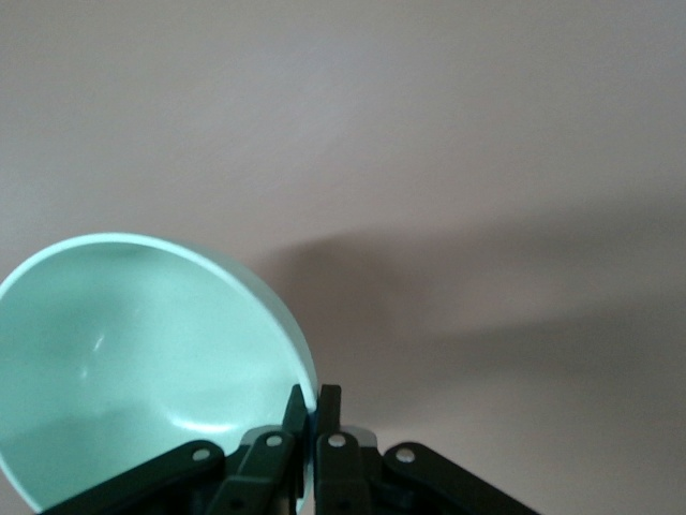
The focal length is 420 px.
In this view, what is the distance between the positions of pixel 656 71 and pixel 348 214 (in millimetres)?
178

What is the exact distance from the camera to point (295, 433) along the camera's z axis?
12.5 centimetres

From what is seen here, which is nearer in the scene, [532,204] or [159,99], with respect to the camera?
[532,204]

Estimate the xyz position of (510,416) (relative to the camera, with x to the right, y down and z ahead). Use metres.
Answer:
(0.107, 0.102, 0.267)

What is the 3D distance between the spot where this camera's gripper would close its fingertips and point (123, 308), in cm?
9.2

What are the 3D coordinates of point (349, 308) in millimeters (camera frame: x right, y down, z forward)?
(3, 32, 273)

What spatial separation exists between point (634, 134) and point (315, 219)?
18.3 centimetres

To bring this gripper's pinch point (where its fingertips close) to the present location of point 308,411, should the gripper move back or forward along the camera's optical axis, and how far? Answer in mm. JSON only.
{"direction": "back", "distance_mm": 26}

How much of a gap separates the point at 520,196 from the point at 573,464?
0.177 metres

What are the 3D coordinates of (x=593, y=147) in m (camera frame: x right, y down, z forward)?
(0.135, -0.061, 0.224)

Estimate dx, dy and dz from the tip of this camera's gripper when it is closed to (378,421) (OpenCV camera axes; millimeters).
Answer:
(34, 52, 122)

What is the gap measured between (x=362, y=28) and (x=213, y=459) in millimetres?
228

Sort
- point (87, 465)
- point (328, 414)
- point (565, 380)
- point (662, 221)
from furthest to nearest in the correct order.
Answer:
point (565, 380), point (662, 221), point (87, 465), point (328, 414)

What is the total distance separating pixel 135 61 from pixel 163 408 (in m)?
0.217

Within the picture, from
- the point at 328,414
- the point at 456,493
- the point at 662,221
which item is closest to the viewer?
the point at 456,493

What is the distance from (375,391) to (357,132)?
169mm

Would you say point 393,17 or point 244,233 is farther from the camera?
point 244,233

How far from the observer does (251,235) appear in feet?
0.903

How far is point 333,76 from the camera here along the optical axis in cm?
24.3

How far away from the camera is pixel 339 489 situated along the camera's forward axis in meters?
0.090

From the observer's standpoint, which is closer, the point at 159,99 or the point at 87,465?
the point at 87,465

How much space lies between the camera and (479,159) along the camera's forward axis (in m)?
0.237

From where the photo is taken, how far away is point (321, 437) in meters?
0.119

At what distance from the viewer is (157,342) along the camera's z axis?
183mm

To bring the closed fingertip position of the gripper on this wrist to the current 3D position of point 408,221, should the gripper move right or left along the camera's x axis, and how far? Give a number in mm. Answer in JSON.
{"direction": "right", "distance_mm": 49}

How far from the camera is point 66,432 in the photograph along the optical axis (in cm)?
16.2

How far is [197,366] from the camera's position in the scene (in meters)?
0.187
